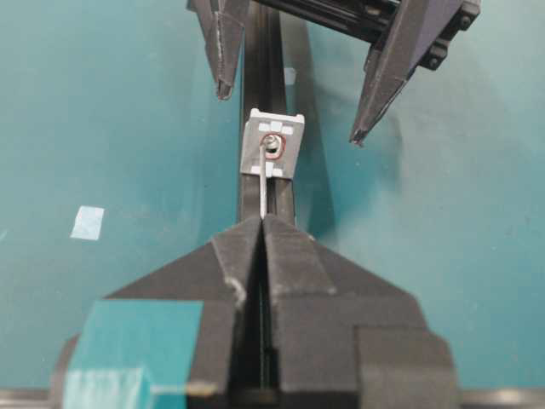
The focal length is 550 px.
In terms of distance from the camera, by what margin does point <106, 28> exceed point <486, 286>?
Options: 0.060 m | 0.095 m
0.095 m
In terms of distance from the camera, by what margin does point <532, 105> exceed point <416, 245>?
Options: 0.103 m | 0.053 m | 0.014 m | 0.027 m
0.103 m
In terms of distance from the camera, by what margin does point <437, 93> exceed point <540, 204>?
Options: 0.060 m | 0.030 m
0.060 m
